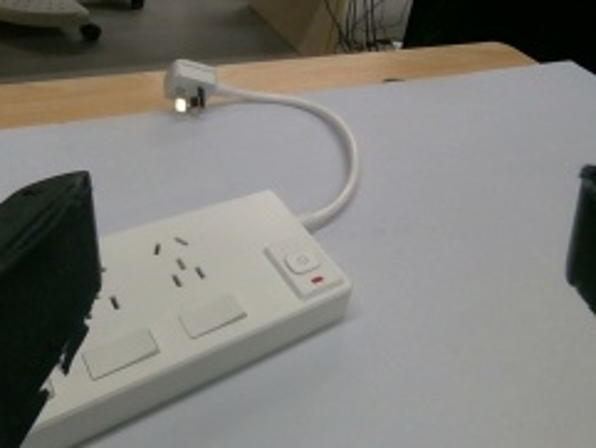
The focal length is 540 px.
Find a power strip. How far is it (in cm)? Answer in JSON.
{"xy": [186, 298], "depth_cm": 25.9}
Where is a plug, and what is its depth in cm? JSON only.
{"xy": [189, 87], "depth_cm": 42.0}
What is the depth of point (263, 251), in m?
0.29
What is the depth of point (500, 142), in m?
0.48
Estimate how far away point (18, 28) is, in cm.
174.7
